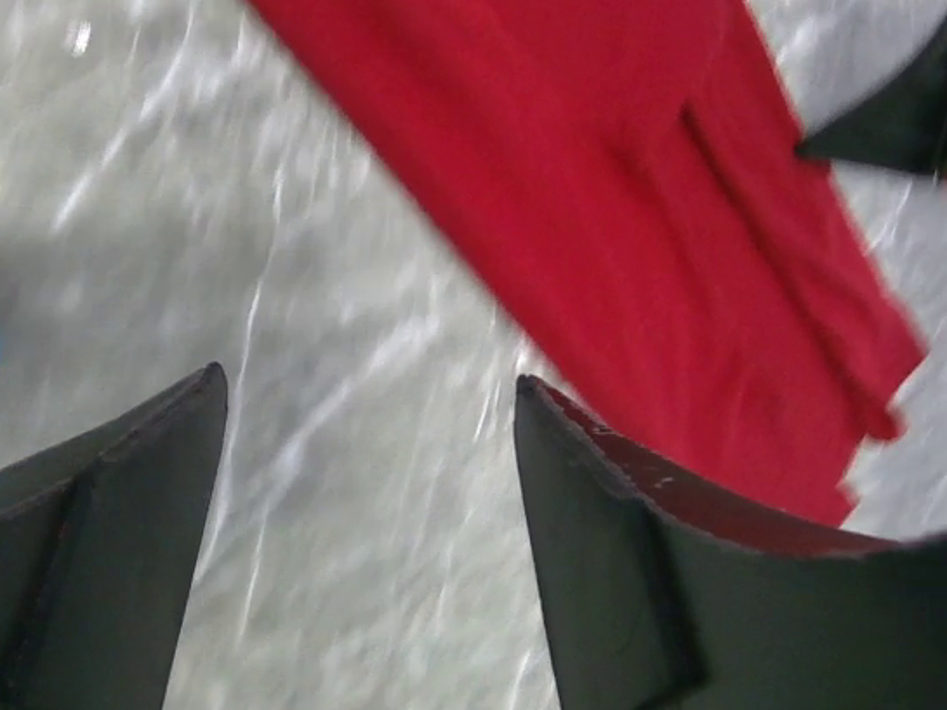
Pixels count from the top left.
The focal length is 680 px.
- How far left or right should I steer the arm to line up with the red cloth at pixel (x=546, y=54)? (in millimetres)
- 76mm to the right
- How far does the camera sit from the red cloth? (in millimetres)
- 330mm
